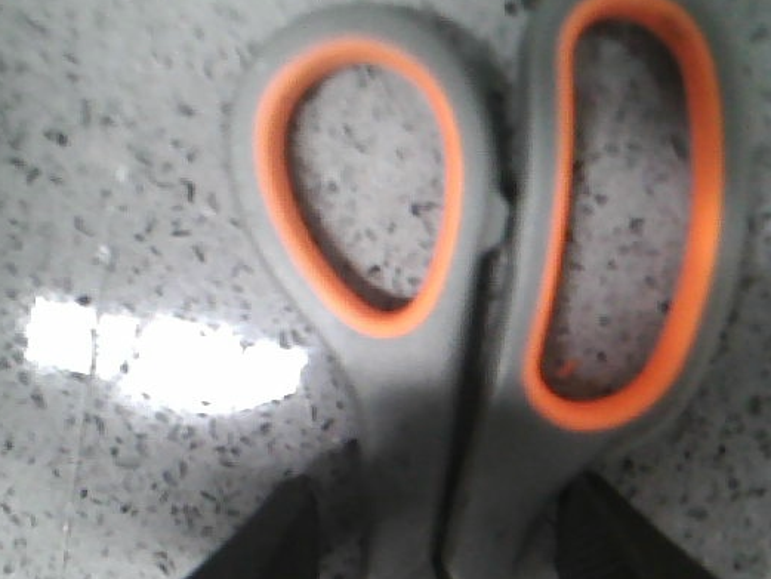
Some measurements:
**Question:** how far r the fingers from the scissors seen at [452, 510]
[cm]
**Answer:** About 0.3cm.

